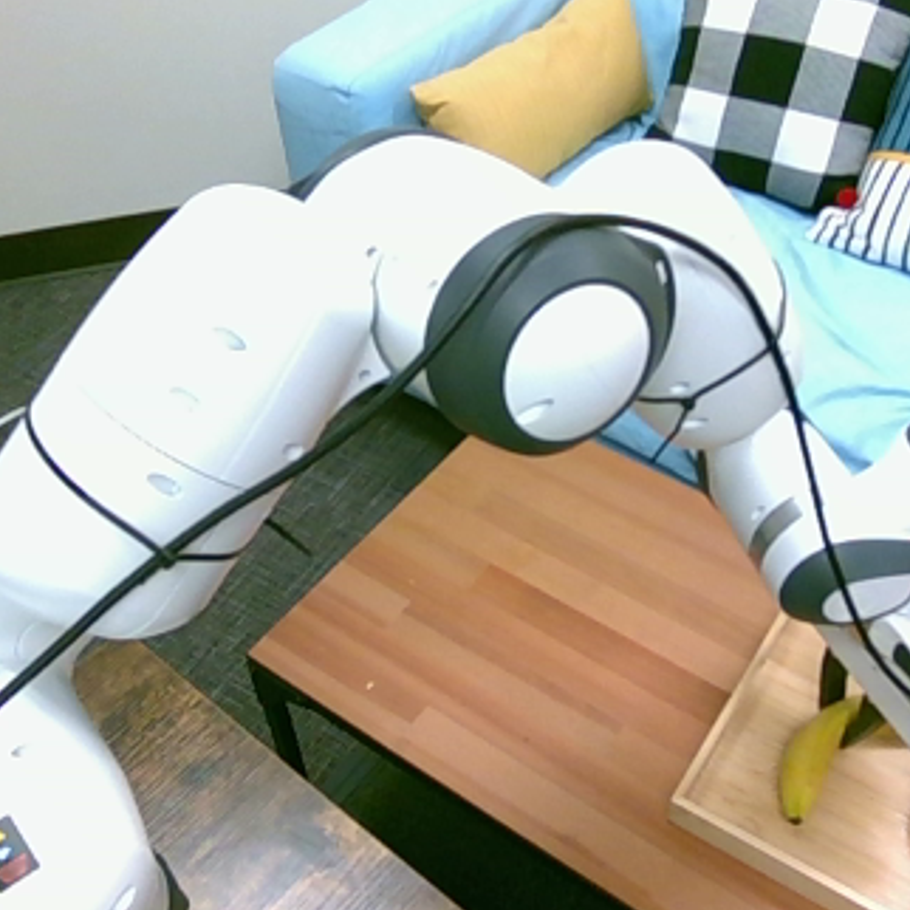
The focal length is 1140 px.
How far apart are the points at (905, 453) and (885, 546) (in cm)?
6.9
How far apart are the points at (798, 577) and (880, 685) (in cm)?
20.6
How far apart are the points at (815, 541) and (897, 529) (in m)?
0.056
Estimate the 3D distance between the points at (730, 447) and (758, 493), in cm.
20.8
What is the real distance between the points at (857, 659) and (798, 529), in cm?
21.9
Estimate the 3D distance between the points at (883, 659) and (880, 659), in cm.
0.2
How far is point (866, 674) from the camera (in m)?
0.945
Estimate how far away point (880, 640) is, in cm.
87.8
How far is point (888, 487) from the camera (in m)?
0.783
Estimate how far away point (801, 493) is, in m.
0.805
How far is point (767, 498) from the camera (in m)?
0.817
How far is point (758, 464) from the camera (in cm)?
83.2
